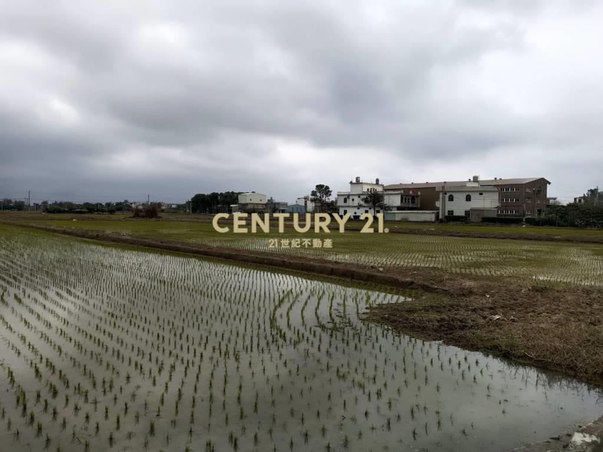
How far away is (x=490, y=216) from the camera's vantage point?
48.8 metres

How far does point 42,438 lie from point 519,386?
4452mm

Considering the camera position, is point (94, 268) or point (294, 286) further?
point (94, 268)

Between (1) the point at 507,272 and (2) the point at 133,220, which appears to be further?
(2) the point at 133,220

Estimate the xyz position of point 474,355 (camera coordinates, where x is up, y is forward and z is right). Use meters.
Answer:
(-1.66, 5.29, 2.20)

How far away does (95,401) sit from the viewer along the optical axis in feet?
12.3

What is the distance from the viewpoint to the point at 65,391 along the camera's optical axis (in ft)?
12.9

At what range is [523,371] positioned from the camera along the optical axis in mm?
4781

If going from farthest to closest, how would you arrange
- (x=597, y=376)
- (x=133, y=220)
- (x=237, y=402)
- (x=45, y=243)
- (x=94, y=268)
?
(x=133, y=220)
(x=45, y=243)
(x=94, y=268)
(x=597, y=376)
(x=237, y=402)

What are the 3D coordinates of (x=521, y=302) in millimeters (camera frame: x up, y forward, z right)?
(-1430, 7715, 4093)

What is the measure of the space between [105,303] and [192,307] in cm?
167

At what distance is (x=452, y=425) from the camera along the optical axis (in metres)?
3.58

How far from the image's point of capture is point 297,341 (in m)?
5.64

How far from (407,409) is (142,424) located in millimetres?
2313

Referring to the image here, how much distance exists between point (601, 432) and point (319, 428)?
2.21 meters

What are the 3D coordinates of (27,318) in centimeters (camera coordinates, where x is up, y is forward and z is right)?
(-145, 649, -428)

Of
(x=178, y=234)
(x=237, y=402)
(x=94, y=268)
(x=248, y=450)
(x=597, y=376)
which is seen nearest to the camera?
(x=248, y=450)

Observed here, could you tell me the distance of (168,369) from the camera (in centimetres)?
451

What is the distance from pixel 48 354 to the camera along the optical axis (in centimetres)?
491

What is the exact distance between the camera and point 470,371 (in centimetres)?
476

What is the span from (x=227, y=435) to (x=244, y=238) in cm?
2058

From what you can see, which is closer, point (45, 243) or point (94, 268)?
point (94, 268)

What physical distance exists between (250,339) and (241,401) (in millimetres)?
1833
